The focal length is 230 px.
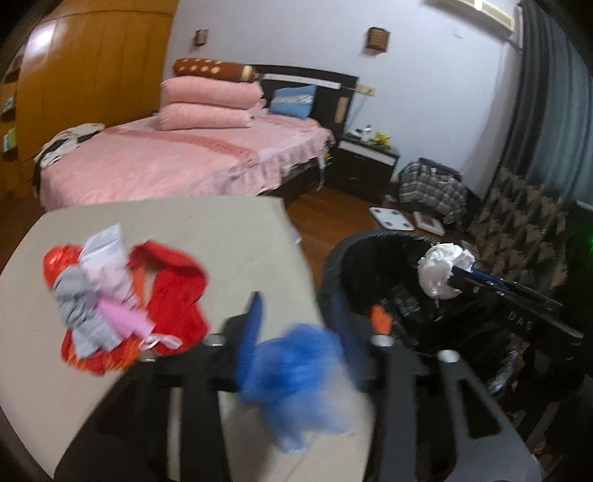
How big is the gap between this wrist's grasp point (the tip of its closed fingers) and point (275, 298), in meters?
0.131

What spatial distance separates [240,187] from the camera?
0.890m

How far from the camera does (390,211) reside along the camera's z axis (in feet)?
5.719

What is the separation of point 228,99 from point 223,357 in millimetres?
1440

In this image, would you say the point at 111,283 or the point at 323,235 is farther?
the point at 323,235

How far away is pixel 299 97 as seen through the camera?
1701mm

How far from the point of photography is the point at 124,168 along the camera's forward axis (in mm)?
583

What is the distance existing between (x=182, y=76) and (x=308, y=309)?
4.769ft

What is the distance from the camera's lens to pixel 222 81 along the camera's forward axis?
1051 mm

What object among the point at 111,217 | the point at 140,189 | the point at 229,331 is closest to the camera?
the point at 229,331

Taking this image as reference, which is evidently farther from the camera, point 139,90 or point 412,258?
point 139,90

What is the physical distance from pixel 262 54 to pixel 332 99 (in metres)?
0.981

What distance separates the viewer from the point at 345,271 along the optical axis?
32.4 cm

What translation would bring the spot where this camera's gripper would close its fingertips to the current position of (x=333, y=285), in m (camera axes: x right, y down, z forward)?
(0.041, 0.013, 0.128)

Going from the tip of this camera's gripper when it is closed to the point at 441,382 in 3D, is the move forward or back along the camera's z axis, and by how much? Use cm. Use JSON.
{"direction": "back", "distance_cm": 7.9}

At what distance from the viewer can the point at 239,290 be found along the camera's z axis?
0.837 ft

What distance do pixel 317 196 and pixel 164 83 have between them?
1.364m

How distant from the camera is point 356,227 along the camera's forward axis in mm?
1453

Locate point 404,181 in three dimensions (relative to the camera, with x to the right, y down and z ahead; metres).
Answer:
(0.899, -0.523, 1.727)

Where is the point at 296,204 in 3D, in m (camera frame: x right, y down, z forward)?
(-0.011, -0.266, 1.545)

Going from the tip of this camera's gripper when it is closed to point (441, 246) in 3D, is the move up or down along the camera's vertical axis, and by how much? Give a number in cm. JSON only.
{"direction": "up", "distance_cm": 3.2}

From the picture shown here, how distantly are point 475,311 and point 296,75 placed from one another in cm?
231.6

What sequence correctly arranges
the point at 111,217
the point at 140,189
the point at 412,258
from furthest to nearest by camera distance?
1. the point at 140,189
2. the point at 412,258
3. the point at 111,217

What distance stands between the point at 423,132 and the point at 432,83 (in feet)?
1.643

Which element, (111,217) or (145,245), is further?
(111,217)

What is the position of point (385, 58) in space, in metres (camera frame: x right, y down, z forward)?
(0.788, -1.684, 1.434)

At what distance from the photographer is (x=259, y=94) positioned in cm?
118.5
